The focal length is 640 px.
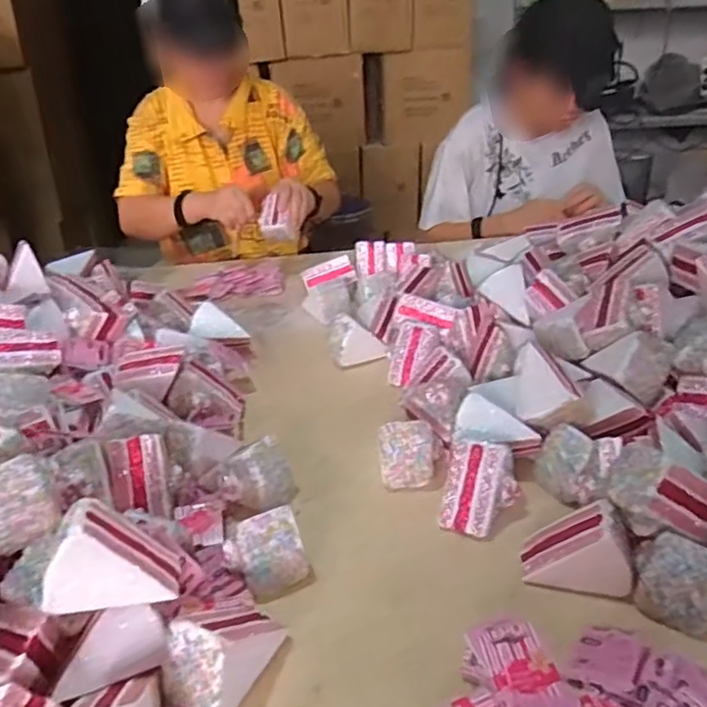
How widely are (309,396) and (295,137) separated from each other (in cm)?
82.7

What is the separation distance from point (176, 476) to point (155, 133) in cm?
98.1

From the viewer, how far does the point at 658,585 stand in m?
0.52

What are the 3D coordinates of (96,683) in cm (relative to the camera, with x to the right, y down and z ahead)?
(-17.7, 22.8, 44.3)

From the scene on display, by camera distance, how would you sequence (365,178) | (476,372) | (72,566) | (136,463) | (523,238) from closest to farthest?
(72,566) → (136,463) → (476,372) → (523,238) → (365,178)

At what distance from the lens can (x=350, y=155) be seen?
2.54 meters

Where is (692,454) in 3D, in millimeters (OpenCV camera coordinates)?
(315, 94, 608)

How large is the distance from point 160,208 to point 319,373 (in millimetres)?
682

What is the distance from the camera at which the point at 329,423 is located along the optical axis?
2.648 ft

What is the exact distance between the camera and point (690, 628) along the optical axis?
51.2 centimetres

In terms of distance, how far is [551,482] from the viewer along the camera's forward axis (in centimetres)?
67.0

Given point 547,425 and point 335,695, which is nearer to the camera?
point 335,695

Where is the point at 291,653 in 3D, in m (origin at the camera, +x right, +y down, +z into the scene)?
(-0.049, 0.235, 0.506)

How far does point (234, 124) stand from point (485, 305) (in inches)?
32.62

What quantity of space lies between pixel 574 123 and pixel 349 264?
0.82m

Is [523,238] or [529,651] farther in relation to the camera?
[523,238]

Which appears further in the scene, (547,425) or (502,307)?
(502,307)

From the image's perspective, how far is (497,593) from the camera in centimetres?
56.2

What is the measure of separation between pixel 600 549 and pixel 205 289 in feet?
2.69

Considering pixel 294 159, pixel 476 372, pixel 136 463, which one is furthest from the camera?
pixel 294 159

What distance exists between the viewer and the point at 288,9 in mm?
2197

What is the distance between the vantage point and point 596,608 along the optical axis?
527 millimetres

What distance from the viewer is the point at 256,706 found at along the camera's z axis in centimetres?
46.2
